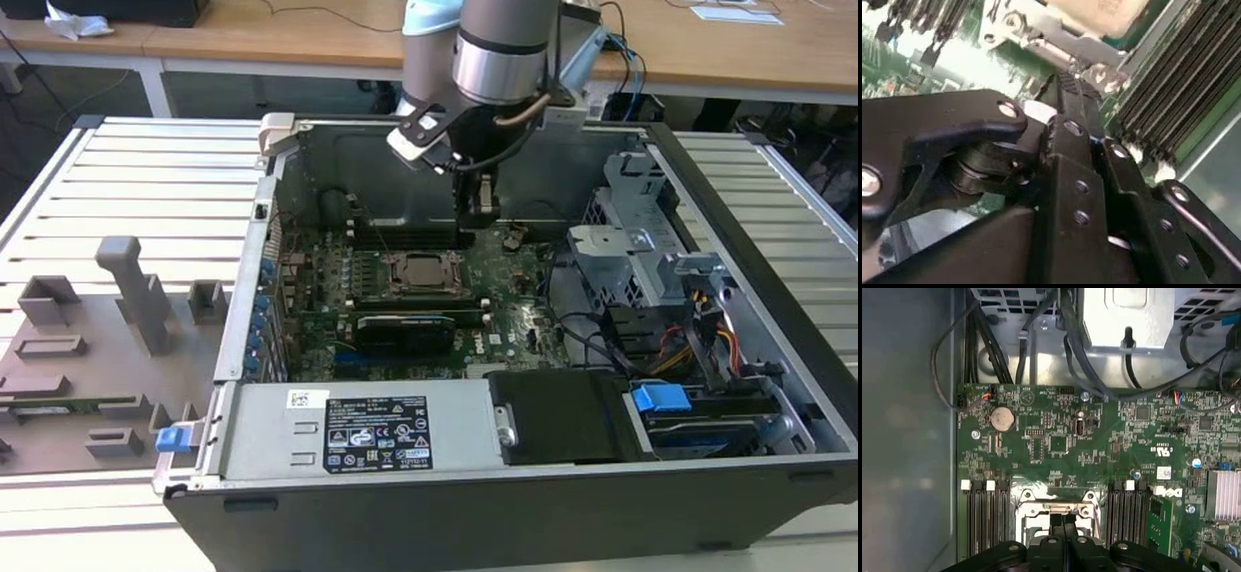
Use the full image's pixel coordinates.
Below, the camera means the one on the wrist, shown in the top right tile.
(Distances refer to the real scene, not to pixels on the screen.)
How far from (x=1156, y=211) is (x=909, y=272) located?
0.06 m

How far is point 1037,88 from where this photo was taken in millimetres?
208

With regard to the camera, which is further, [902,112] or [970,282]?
[902,112]

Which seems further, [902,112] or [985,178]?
[985,178]

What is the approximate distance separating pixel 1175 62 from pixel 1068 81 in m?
0.07

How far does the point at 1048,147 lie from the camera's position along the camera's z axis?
0.362 feet

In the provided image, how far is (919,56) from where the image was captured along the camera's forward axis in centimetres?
17.9

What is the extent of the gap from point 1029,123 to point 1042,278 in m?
0.07

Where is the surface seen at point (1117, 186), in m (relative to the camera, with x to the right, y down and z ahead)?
(0.017, 0.011, 0.110)

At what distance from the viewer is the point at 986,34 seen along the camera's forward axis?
0.19 meters

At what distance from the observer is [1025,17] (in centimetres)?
18.5

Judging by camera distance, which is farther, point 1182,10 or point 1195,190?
point 1195,190

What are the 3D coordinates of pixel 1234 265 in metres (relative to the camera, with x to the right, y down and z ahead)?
(0.043, 0.029, 0.103)

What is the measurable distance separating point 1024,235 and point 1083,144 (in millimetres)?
47

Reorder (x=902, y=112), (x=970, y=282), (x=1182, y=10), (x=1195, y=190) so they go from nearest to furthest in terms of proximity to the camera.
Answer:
(x=970, y=282) < (x=902, y=112) < (x=1182, y=10) < (x=1195, y=190)

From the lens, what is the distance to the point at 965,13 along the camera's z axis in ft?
0.62

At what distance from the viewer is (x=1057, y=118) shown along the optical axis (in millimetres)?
128

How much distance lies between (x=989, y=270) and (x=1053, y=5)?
136mm

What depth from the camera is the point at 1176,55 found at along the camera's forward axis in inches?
7.88

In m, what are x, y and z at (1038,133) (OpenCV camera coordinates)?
(-0.004, -0.002, 0.124)

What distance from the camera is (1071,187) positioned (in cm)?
9.1

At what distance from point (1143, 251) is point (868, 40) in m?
0.16

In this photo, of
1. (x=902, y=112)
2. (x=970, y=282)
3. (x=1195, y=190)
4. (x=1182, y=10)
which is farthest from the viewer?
(x=1195, y=190)
